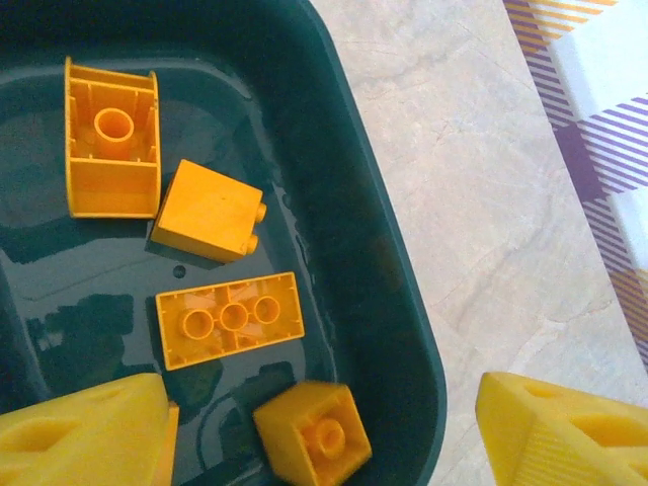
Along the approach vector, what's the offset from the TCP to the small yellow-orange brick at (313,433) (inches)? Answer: 1.9
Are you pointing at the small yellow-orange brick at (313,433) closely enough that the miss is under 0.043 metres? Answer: no
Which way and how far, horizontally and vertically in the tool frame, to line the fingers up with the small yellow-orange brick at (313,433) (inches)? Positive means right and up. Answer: [-0.1, -2.9]
